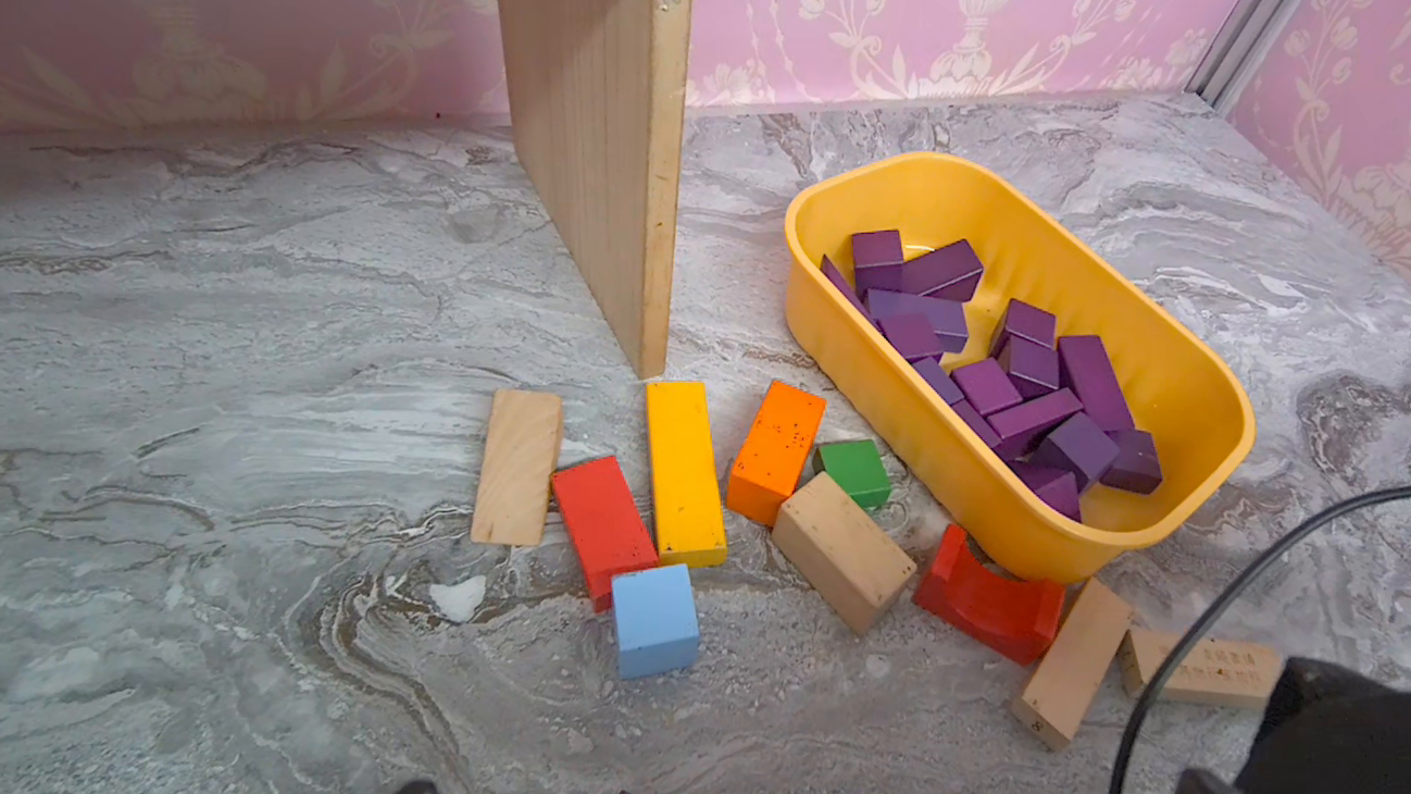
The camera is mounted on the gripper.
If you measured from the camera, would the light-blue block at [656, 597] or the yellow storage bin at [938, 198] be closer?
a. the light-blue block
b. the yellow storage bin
a
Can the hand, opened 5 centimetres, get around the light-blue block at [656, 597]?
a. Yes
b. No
a
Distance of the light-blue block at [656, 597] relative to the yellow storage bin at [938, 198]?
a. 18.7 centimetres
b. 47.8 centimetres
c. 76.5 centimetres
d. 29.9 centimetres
d
